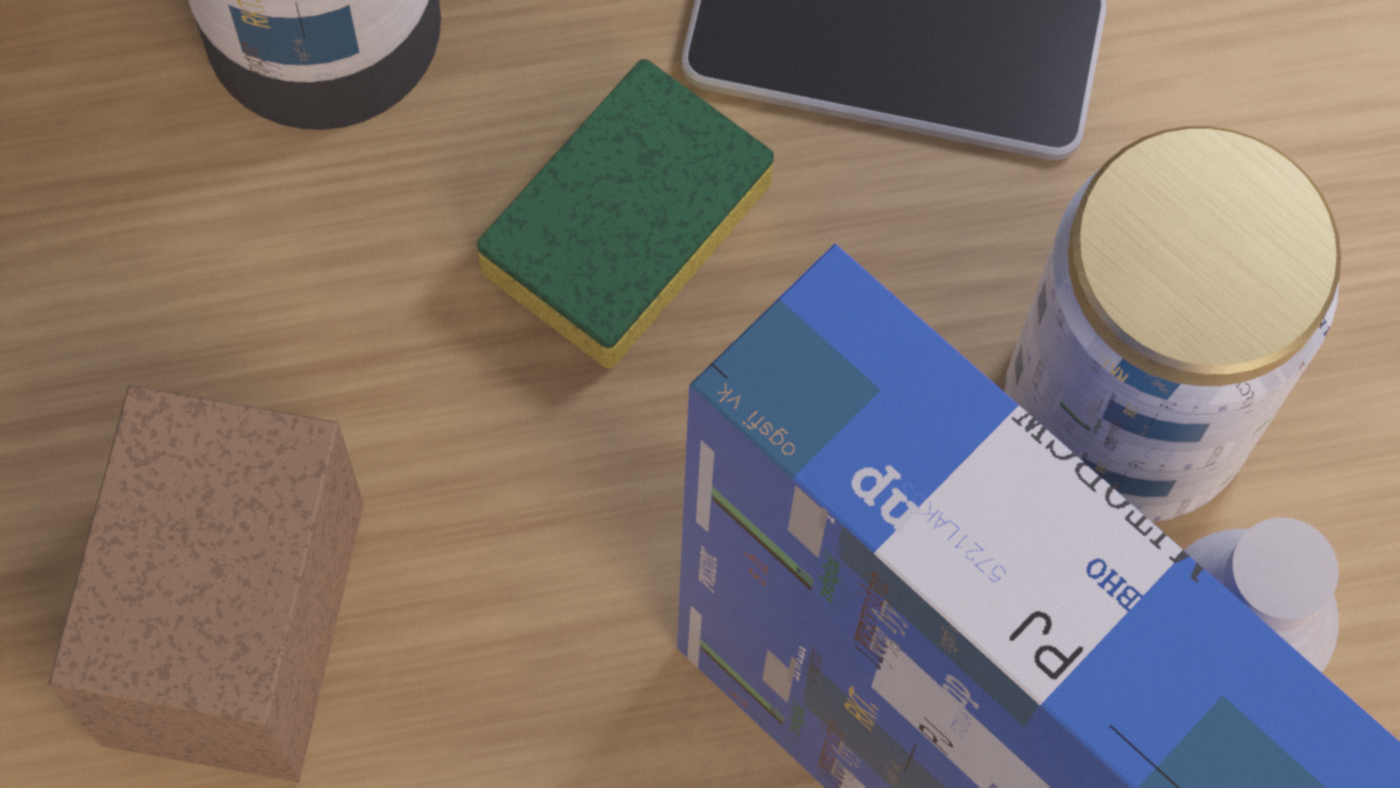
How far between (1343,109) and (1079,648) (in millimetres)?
411

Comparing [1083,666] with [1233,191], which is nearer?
[1083,666]

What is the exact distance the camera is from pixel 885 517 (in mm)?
686

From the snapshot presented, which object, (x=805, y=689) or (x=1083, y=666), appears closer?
(x=1083, y=666)

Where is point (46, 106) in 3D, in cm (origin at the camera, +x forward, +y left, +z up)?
(101.3, 23.8, 10.5)

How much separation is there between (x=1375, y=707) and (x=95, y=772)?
43.4 cm

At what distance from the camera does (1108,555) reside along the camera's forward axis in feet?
2.245

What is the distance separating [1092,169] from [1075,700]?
37.9 cm

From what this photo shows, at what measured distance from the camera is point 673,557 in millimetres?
960

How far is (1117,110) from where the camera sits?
1.021m

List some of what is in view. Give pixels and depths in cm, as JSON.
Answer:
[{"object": "jar", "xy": [1178, 312], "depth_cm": 83.4}]

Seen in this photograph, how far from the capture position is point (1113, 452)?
2.956 ft

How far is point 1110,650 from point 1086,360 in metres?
0.195

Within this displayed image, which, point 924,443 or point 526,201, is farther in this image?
point 526,201

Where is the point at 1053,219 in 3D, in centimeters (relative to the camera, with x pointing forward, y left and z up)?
(100.6, -12.8, 6.3)

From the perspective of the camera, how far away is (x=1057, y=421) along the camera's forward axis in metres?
0.912

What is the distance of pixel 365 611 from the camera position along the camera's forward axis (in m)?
0.952

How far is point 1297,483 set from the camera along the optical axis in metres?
0.974
